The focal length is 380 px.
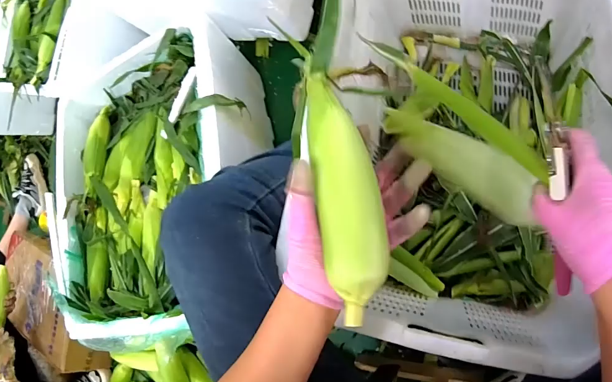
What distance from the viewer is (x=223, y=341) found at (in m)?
0.416

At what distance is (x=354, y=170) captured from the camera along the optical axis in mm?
324

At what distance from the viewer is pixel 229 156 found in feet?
1.997

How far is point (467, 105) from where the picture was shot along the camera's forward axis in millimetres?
308

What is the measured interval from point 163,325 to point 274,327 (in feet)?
1.017

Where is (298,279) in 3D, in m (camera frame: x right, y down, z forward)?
(-0.006, 0.083, 0.350)

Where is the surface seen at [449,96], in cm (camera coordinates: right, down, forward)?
(12.7, -8.0, 30.8)

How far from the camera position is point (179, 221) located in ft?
1.405

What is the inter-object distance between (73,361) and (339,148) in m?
0.973

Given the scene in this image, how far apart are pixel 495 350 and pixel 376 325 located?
5.88 inches

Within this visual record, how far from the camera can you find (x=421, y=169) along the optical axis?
0.348 m

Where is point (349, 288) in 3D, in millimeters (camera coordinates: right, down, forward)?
(38, 80, 308)

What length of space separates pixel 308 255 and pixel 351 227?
0.054 metres

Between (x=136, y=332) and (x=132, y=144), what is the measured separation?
1.375ft

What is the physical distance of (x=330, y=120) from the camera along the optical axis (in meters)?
0.341

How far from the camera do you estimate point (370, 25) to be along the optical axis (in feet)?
2.225

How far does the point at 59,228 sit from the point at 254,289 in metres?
0.558

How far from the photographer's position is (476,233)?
63.9 cm
